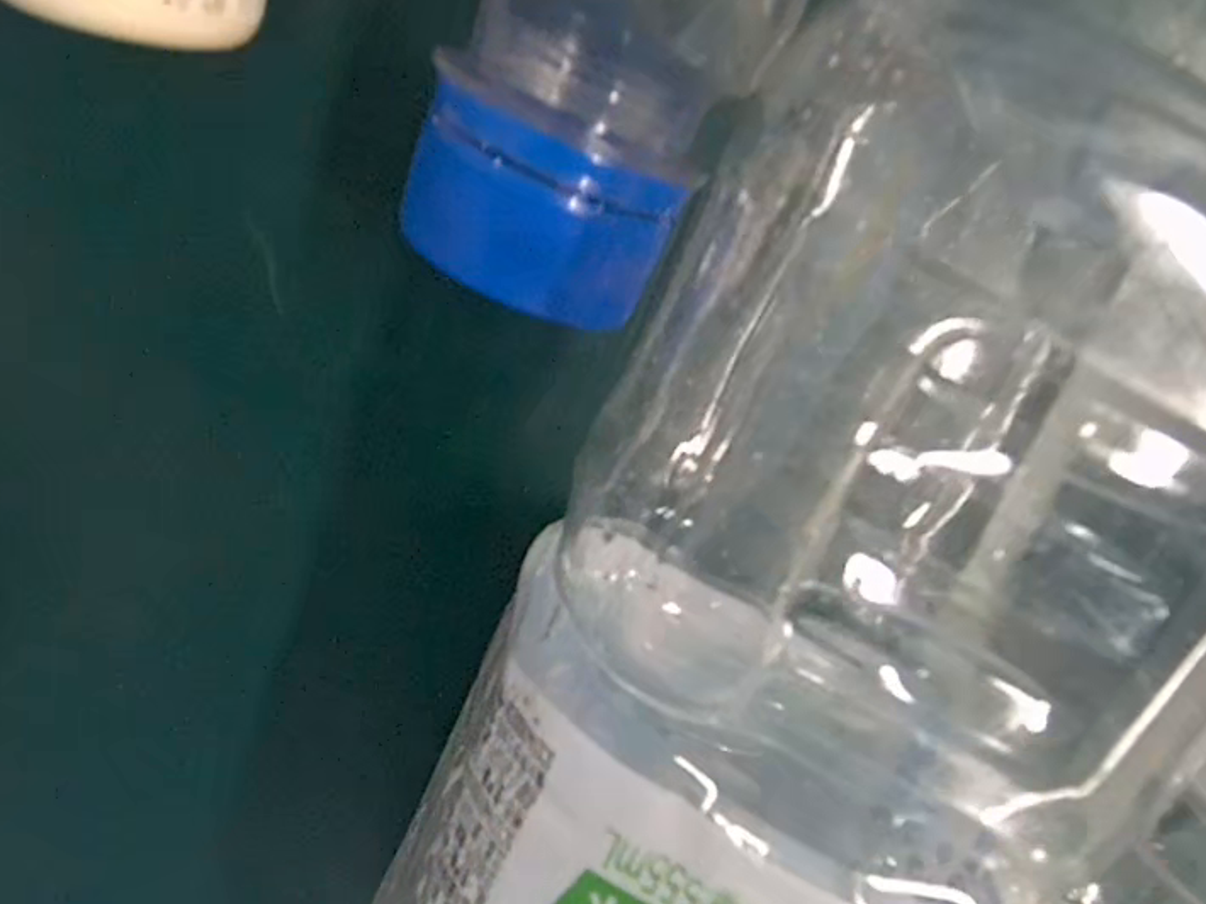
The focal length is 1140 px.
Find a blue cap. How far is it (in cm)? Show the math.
Pixel: (534, 221)
Opposite edges: (415, 154), (652, 273)
Span in the image = √((652 − 415)² + (273 − 154)²) = 265 px
Actual span ≈ 2.9 cm
Depth = focal length × actual span / span in the image = 1140 × 2.9 / 265 = 12.5 cm
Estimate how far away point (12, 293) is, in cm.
16.6
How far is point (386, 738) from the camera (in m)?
0.185
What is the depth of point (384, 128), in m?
0.153
